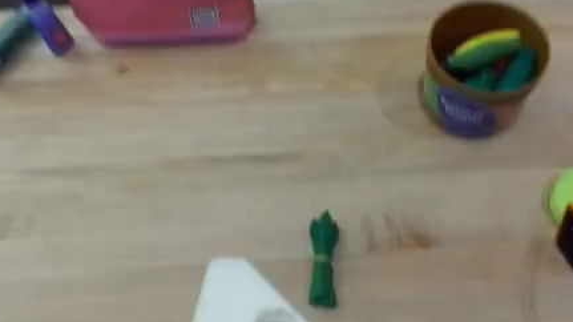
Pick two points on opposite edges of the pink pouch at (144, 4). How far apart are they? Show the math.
True size: about 24.3 cm
Edge pixels: (73, 6), (253, 1)
Apparent size = sqrt((253 - 73)^2 + (6 - 1)^2) = 180 px
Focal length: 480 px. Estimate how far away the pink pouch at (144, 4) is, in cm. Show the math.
Depth = focal length * true size / apparent size = 480 * 24.3 / 180 = 64.8 cm
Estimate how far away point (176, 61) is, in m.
0.704
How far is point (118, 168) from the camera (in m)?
0.612
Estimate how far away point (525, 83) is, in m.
0.580
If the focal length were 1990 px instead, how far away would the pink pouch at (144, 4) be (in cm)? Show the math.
Depth = focal length * true size / apparent size = 1990 * 24.3 / 180 = 268.6 cm
